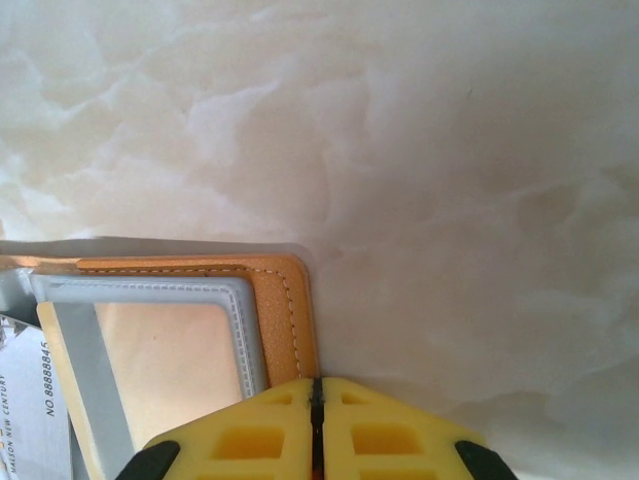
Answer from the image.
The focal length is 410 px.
Relative to the camera, the spot at pixel [2, 115] sits at a depth of 10.1 cm.
The spot at pixel [456, 379] lies at roughly 8.3 cm from the camera.
The distance from the camera to the spot at pixel [481, 353] comes out to 8.0 cm.
Measured point to point, the spot at pixel [217, 89] and the spot at pixel [481, 353] are 7.4 cm apart.
Looking through the camera, the spot at pixel [218, 211] is about 8.9 cm away.
